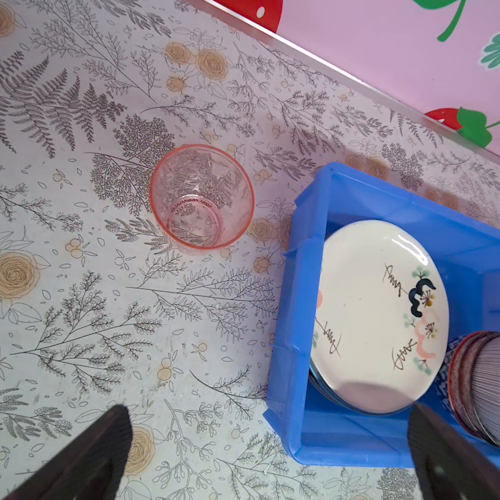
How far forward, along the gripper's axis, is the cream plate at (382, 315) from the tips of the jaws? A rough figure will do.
214 mm
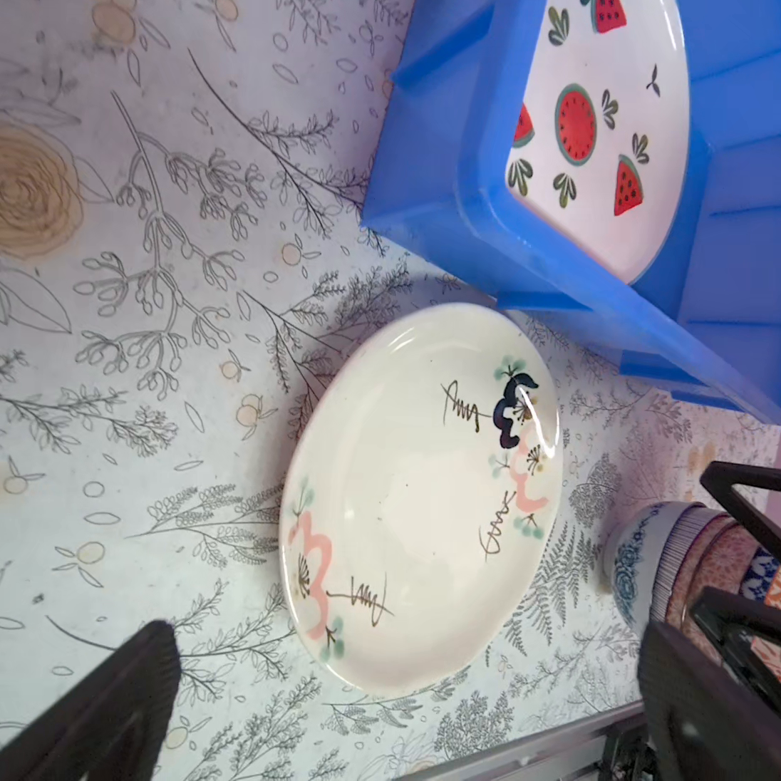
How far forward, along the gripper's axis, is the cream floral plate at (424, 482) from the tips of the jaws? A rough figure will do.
153 mm
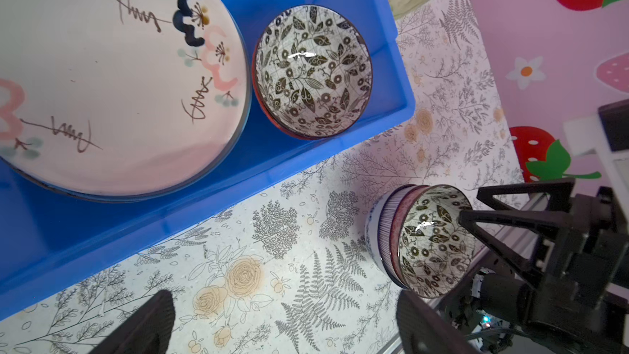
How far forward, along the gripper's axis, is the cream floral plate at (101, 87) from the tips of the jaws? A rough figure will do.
144 mm
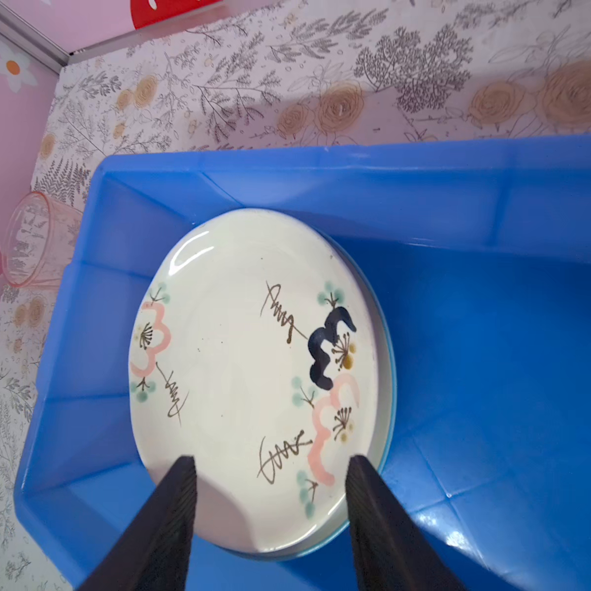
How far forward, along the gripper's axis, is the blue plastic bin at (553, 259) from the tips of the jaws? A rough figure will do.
101 mm
